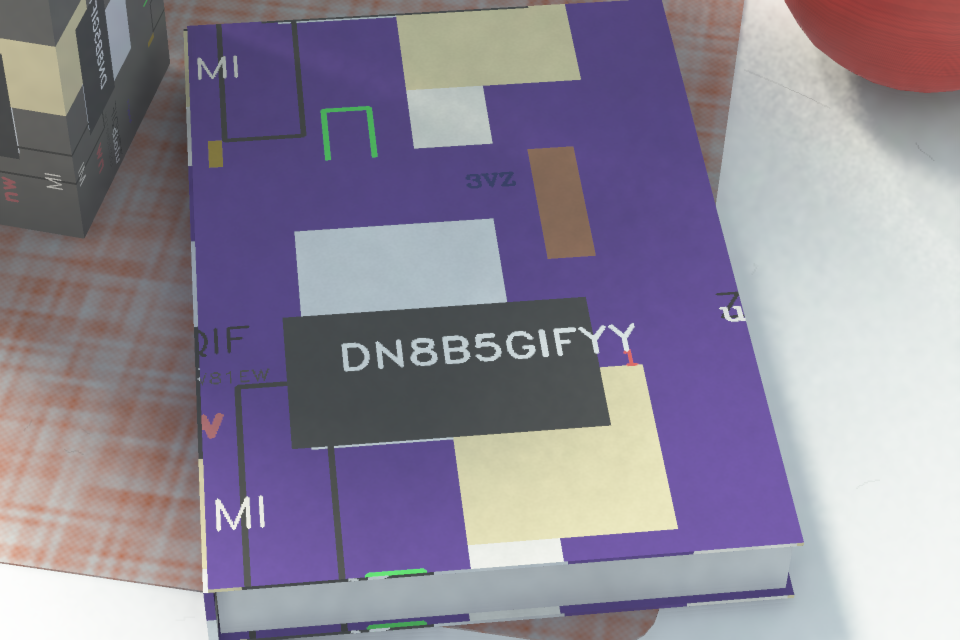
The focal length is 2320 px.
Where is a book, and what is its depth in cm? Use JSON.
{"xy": [467, 328], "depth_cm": 51.2}
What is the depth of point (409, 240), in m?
0.531
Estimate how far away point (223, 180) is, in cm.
54.4
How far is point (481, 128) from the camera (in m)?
0.558
